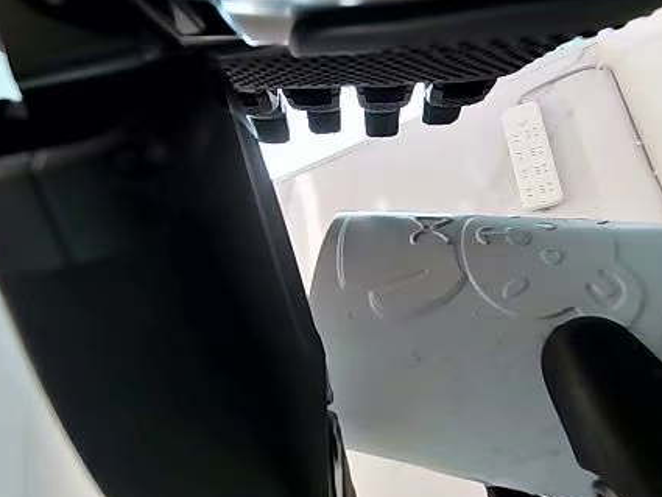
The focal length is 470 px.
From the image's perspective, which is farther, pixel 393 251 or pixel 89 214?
pixel 393 251

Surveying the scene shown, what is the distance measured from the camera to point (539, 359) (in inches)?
3.69

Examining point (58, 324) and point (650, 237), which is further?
point (650, 237)

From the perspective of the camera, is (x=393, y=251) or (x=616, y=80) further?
(x=616, y=80)

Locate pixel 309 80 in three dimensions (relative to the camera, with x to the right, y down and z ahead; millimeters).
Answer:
(-4, -30, 82)

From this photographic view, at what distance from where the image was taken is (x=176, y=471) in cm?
5.7

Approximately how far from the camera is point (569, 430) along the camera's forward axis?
0.084m

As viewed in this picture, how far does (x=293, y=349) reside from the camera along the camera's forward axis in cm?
6.4

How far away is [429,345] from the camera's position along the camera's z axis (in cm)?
10.0

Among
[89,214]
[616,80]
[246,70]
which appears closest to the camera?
[89,214]

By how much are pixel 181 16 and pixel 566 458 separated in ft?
0.343

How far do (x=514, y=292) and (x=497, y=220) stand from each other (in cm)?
2.0

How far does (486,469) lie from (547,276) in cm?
4.4

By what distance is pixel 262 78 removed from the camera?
0.264 ft

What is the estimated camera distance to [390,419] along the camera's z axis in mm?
107

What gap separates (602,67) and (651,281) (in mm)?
1017

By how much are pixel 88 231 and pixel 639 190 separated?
98.6 centimetres

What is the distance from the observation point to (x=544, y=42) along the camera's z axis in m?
0.061

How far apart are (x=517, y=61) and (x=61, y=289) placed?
69 mm

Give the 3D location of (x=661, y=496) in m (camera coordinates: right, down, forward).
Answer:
(0.046, 0.034, 0.065)

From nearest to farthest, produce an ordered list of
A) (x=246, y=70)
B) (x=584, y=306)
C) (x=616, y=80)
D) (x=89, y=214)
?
(x=89, y=214) → (x=246, y=70) → (x=584, y=306) → (x=616, y=80)

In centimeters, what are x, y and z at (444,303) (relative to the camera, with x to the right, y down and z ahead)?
(2.5, 1.2, 10.1)

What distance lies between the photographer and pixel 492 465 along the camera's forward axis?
0.337 ft
